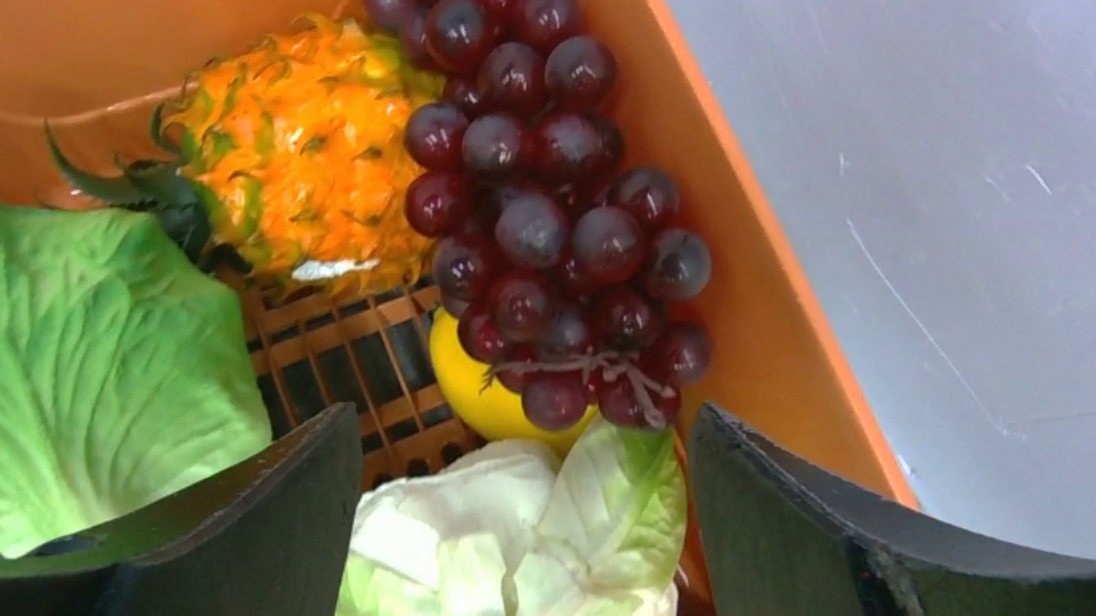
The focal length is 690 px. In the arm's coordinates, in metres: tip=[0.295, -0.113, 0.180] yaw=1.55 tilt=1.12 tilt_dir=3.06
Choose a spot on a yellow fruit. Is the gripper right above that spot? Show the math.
Yellow fruit: pixel (490, 412)
Going straight down, the gripper lands at: (494, 446)
Error right in the picture ≈ -0.001 m
Error up in the picture ≈ 0.013 m
Picture right, in the arm's axes = (cos(yaw), sin(yaw)) = (cos(1.55), sin(1.55)) = (0.021, 1.000)
Picture up, in the arm's axes = (-sin(yaw), cos(yaw)) = (-1.000, 0.021)
Move = error right * picture right + error up * picture up = -0.001 * (0.021, 1.000) + 0.013 * (-1.000, 0.021) = (-0.013, -0.001) m
Goal = tip + move = (0.295, -0.113) + (-0.013, -0.001) = (0.282, -0.114) m
Length of the move = sqrt((-0.013)^2 + (-0.001)^2) = 0.013 m
Lined up (within 0.02 m)? 0.013 < 0.02, so yes
